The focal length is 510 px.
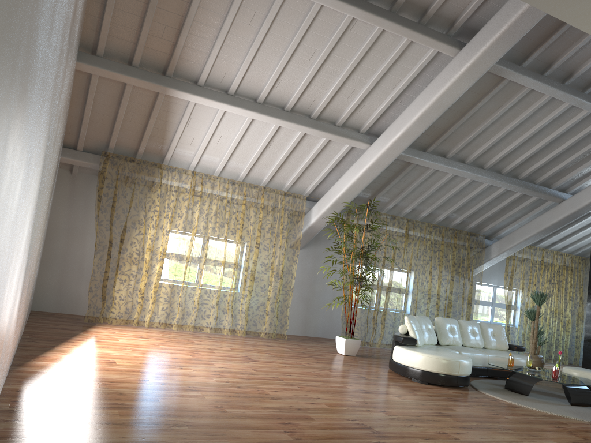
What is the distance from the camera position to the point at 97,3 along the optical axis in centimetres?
575

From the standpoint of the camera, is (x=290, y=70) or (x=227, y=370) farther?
(x=290, y=70)

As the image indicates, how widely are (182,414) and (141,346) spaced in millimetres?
2733

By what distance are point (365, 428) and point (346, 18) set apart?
451 centimetres

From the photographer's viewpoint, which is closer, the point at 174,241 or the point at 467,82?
the point at 467,82

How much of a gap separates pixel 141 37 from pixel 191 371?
12.8ft

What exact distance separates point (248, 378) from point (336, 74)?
4.08m

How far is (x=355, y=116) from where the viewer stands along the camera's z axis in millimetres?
7625

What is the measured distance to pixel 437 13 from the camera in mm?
6138

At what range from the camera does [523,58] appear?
22.5 ft

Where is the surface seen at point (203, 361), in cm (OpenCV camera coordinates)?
(-104, 159, 580)

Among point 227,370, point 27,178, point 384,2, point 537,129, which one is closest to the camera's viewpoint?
point 27,178

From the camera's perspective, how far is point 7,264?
6.80ft

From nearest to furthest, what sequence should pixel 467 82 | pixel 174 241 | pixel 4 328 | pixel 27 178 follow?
pixel 27 178, pixel 4 328, pixel 467 82, pixel 174 241

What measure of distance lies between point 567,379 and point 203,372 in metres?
4.52

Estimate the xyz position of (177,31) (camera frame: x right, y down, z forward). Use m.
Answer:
(-1.41, -2.28, 6.13)

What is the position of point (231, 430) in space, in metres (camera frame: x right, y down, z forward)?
(-0.43, 1.40, 3.45)

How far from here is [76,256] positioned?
8.32 metres

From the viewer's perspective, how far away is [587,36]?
21.4 ft

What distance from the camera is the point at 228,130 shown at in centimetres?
772

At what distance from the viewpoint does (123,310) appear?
47.7ft

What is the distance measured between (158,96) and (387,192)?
4.55 metres

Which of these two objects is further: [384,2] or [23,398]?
[384,2]
